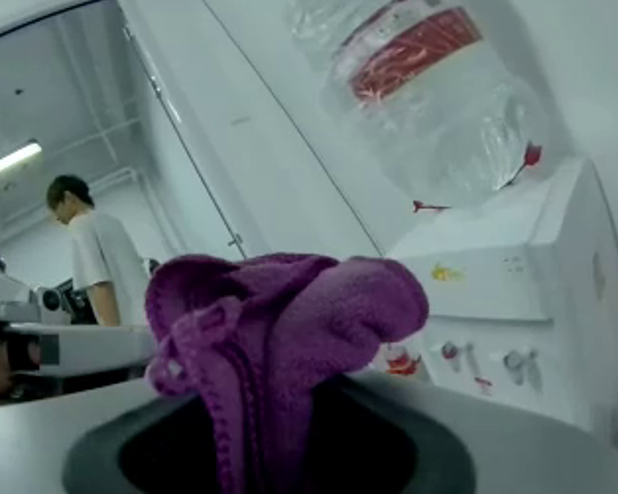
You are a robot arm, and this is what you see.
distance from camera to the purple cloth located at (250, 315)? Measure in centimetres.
~9.0 centimeters
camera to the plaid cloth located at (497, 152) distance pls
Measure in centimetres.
Not in the image
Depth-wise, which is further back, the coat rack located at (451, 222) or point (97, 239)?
No coat rack in this image
